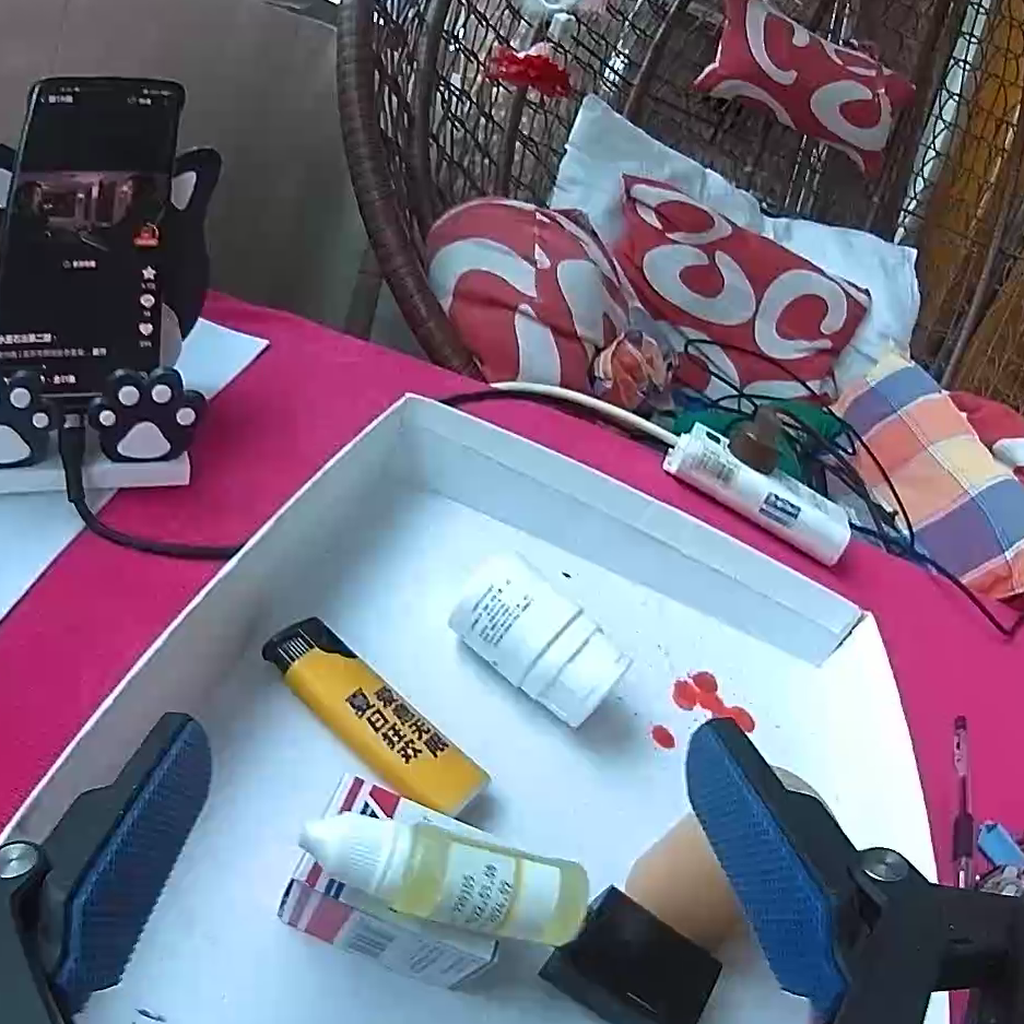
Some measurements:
> The white bottle at pixel (x=543, y=645) length?
5.8cm
> 7cm of clearance, enough for the white bottle at pixel (x=543, y=645)? (Y/N)
Y
> Which one is deeper in the image, the white bottle at pixel (x=543, y=645) or the small carton?
the white bottle
